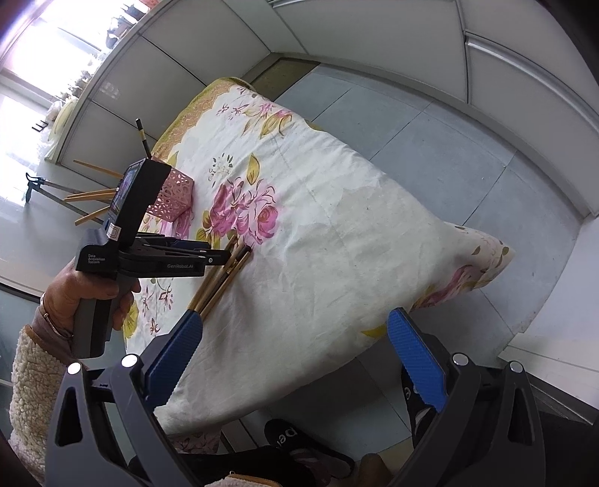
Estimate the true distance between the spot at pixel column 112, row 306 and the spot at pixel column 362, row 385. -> 489 mm
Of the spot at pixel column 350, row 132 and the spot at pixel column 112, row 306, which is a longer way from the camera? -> The spot at pixel column 350, row 132
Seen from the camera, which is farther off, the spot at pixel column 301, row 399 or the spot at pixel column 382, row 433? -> The spot at pixel column 301, row 399
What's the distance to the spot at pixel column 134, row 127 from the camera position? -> 868 mm
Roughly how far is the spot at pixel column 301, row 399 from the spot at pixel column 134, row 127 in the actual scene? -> 1381 mm
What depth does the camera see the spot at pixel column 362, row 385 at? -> 432 mm
